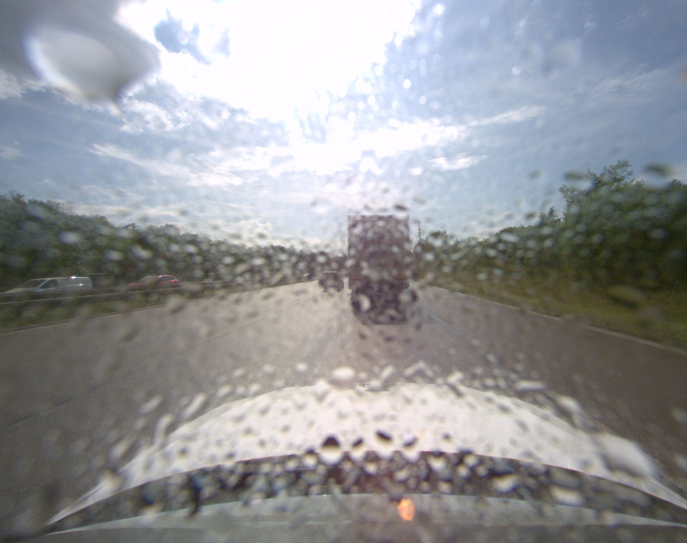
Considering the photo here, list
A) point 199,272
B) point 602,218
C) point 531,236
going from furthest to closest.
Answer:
point 199,272 > point 531,236 > point 602,218

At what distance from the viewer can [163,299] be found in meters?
16.1

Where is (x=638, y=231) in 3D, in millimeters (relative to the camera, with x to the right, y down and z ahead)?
(13760, -1850, 12767)

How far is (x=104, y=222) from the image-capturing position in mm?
79774

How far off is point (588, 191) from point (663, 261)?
32.7ft

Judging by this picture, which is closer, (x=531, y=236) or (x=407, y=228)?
(x=407, y=228)

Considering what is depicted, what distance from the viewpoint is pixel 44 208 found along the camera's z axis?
41.3 metres

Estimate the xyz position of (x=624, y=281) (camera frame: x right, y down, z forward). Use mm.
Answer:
(14647, 524, 14360)

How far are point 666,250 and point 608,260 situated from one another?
7.22 feet

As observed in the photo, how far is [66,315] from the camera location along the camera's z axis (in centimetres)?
1121

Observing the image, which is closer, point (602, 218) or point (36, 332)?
point (36, 332)

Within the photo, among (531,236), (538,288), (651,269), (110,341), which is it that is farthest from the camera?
(531,236)

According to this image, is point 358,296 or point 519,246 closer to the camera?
point 358,296

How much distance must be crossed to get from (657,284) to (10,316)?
25.1 meters

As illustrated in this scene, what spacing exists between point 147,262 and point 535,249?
60.4 meters

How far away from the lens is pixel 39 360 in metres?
5.96

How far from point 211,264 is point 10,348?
8094cm

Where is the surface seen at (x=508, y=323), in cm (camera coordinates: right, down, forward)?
(465, 144, 803)

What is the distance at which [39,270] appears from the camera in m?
38.7

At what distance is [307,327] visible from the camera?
835 centimetres

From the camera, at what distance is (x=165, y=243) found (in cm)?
6367

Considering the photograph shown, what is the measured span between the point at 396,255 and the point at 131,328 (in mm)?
9097

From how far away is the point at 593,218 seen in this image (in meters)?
15.9
